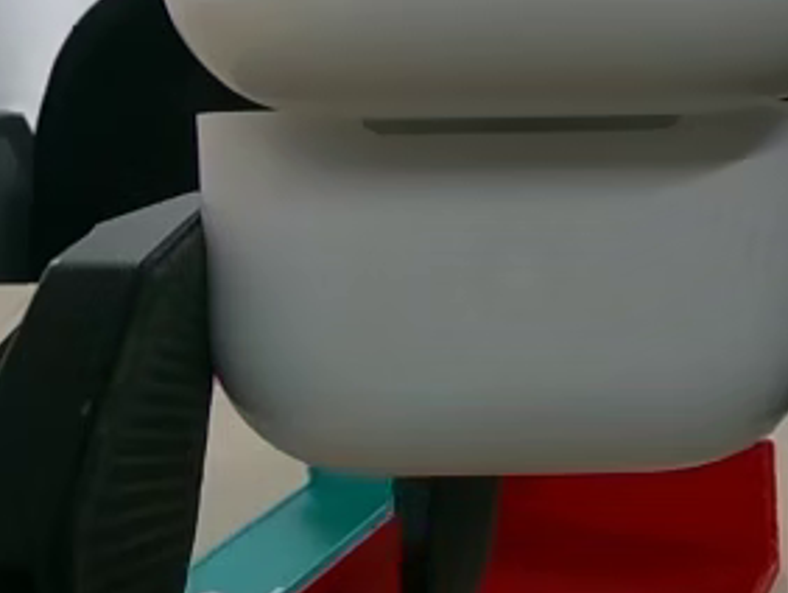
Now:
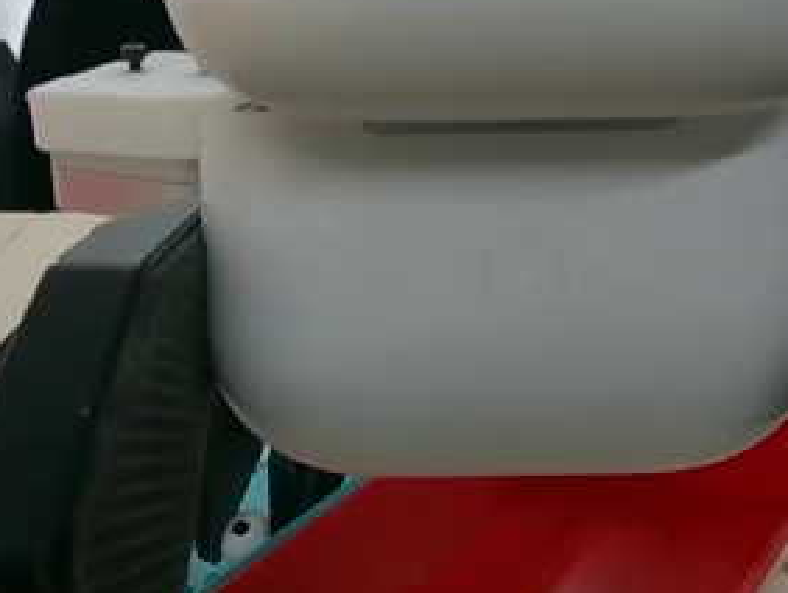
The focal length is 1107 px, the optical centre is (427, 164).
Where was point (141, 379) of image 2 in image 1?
on the gripper
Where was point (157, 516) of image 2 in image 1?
on the gripper
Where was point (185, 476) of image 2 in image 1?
on the gripper
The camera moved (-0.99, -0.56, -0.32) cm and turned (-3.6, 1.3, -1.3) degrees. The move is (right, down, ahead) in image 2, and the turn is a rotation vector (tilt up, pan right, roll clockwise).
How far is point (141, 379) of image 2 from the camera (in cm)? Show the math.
Match in image 1: it moves with the camera, so can't triangulate
Estimated depth ≈ 7.3 cm
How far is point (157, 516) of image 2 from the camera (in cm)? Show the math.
Match in image 1: it moves with the camera, so can't triangulate
Estimated depth ≈ 7.4 cm
